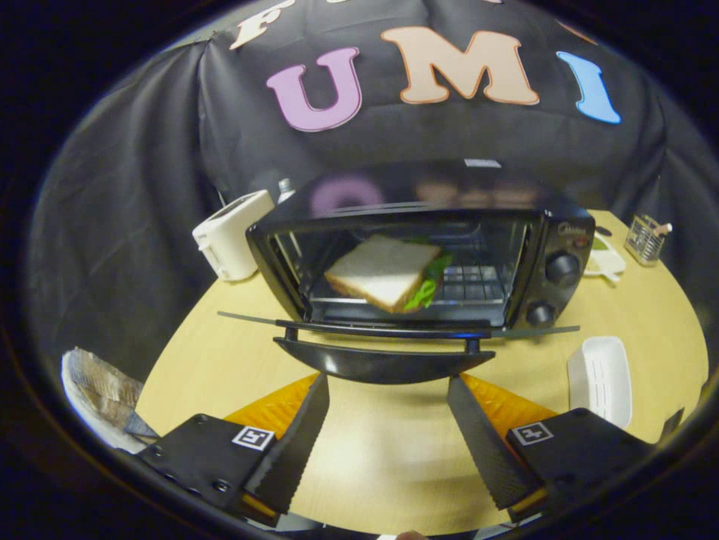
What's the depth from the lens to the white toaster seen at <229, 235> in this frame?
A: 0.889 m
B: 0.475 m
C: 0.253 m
B: 0.475 m
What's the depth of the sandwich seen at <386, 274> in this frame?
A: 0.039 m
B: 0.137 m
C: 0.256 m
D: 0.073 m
C: 0.256 m
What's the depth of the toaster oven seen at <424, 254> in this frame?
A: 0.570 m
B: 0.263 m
B: 0.263 m
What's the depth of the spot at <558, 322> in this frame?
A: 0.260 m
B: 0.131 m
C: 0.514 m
A: 0.260 m
